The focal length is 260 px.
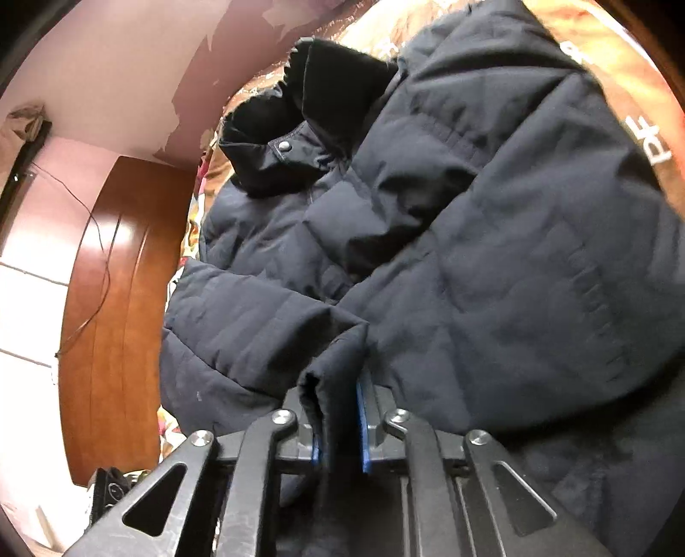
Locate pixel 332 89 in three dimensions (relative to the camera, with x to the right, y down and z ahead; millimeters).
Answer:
(-6, -197, 193)

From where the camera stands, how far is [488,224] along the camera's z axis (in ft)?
0.328

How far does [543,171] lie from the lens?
0.244 feet

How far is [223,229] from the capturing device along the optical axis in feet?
1.044

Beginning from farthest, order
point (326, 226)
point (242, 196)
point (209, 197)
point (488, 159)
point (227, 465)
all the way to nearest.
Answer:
point (209, 197) → point (242, 196) → point (326, 226) → point (488, 159) → point (227, 465)

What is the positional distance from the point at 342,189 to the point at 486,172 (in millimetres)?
110

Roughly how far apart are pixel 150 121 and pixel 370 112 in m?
1.198

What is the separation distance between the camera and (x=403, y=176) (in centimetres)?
13.4

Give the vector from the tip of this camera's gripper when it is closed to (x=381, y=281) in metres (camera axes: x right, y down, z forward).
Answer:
(0.024, -0.046, 0.022)

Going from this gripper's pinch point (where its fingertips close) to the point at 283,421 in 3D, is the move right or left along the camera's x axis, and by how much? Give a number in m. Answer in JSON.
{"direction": "left", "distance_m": 0.019}

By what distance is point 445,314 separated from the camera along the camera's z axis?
115mm

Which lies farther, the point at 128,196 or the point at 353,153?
the point at 128,196

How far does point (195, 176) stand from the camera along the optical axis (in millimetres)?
1055

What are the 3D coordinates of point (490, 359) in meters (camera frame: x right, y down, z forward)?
(0.060, 0.024, 0.089)

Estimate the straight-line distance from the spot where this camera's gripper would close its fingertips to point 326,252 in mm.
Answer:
86

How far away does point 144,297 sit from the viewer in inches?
31.89

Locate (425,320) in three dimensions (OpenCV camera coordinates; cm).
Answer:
(4.2, 1.1, 12.1)

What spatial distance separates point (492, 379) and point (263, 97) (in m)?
0.365

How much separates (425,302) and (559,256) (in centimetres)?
6.8

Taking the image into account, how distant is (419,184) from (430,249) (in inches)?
1.45

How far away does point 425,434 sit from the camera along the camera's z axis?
69mm

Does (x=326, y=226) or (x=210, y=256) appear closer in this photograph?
(x=326, y=226)

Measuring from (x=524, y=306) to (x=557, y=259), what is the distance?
23 millimetres

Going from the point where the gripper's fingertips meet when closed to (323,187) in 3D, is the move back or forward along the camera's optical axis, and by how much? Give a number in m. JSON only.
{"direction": "forward", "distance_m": 0.129}

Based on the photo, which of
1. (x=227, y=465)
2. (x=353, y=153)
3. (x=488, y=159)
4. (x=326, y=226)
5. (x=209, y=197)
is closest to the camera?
(x=227, y=465)

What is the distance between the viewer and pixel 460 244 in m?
0.112

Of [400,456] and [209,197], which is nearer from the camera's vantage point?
[400,456]
